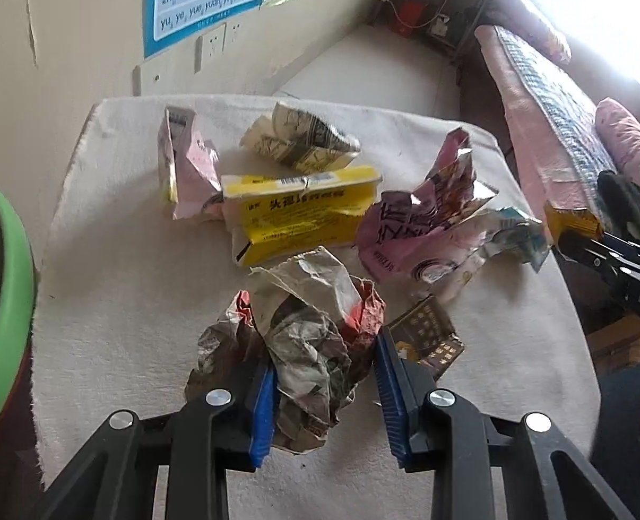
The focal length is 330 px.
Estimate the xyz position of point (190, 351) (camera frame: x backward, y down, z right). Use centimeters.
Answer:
(-18.8, 5.7, -8.2)

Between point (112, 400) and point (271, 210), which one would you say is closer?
point (112, 400)

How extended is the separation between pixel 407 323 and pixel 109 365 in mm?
199

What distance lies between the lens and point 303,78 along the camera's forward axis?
1159 millimetres

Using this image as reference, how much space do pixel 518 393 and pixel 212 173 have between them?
312 mm

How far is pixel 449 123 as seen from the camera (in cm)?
40.6

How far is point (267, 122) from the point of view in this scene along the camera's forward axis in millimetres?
266

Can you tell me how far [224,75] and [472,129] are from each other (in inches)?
23.44

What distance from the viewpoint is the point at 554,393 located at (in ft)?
0.809

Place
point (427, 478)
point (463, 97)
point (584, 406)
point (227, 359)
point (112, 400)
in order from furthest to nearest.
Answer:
point (463, 97) > point (584, 406) > point (427, 478) > point (112, 400) > point (227, 359)

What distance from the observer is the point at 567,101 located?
0.816 m

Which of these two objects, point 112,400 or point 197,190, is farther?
point 197,190

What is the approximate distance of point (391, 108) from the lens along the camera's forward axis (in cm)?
123.8

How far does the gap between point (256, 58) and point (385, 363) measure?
3.089ft

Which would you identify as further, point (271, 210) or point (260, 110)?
point (260, 110)

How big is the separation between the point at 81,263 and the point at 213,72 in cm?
62.5

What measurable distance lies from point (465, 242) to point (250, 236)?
16.3cm

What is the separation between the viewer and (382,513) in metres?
0.166

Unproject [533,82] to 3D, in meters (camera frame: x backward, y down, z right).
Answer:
(-0.751, -0.561, 0.668)

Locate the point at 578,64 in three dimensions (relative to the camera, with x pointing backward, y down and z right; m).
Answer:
(-1.358, -1.313, 1.713)

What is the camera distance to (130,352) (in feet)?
0.572

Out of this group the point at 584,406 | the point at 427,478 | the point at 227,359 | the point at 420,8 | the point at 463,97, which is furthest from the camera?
the point at 420,8

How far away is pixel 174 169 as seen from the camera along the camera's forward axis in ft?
0.624
